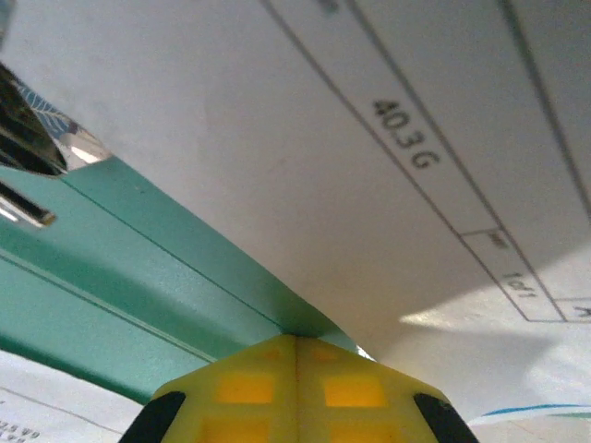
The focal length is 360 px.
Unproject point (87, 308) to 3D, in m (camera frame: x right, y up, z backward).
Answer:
(-0.051, -0.021, -0.088)

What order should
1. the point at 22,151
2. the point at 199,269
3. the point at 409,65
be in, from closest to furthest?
the point at 409,65 → the point at 22,151 → the point at 199,269

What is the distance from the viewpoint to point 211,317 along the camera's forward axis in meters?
0.088

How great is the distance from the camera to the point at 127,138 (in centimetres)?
4.7

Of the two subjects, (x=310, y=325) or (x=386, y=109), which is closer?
(x=386, y=109)

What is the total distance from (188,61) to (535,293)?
5.6 cm

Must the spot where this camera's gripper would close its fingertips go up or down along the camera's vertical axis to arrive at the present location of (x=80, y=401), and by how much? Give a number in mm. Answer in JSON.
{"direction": "down", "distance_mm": 26}

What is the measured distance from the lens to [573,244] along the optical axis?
0.044 m

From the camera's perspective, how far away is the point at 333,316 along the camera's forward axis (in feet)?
0.241

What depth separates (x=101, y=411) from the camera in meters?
0.124

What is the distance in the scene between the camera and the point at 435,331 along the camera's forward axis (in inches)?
2.72

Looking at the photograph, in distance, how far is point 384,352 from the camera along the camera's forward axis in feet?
0.269

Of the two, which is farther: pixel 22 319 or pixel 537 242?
pixel 22 319

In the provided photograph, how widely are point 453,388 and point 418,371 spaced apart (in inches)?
0.46

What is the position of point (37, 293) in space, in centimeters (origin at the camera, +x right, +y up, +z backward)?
(-6.0, -1.7, -8.4)

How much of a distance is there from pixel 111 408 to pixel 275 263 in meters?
0.101

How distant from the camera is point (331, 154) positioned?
0.042m

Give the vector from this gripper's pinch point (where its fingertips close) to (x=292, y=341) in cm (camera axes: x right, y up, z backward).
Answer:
(-0.2, 0.6, 1.0)

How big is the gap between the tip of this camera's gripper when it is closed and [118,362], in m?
0.053

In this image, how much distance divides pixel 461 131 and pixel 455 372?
66mm

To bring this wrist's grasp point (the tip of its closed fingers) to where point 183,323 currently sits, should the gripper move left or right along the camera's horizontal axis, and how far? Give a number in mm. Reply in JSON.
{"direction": "left", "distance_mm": 29}

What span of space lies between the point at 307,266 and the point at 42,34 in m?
0.046

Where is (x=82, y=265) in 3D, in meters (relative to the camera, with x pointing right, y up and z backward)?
(-0.046, -0.010, -0.078)

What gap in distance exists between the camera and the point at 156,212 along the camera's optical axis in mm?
64

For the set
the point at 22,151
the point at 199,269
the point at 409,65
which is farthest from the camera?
the point at 199,269

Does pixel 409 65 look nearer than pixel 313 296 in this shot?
Yes

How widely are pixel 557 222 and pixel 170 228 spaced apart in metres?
0.059
